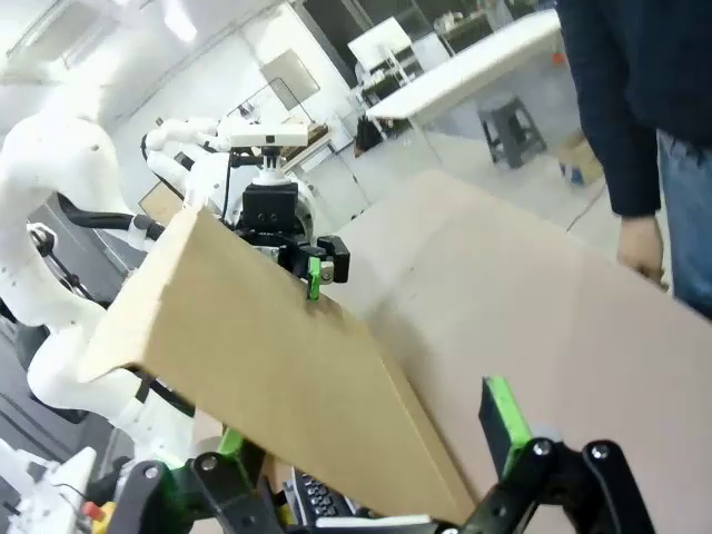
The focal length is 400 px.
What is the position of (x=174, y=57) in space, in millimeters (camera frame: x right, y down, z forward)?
(-2258, -2713, 4124)

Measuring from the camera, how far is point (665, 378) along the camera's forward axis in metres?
0.236

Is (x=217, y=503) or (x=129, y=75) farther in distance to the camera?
(x=129, y=75)

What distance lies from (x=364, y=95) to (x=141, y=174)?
340.8 cm

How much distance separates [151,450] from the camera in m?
0.672

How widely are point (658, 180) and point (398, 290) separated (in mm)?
359

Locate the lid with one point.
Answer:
(278,367)

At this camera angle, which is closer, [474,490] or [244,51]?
[474,490]

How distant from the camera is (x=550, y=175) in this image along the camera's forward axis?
6.559ft

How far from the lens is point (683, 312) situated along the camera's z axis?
261 millimetres

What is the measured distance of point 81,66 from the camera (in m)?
2.416

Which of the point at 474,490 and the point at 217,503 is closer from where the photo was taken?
the point at 217,503

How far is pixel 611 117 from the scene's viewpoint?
316 millimetres

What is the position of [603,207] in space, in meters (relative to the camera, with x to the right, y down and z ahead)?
(1.120, -0.313, 1.575)

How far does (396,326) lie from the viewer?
492 mm

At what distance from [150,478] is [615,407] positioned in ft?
0.993

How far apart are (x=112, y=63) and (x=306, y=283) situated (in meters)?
3.936

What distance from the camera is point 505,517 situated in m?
0.075
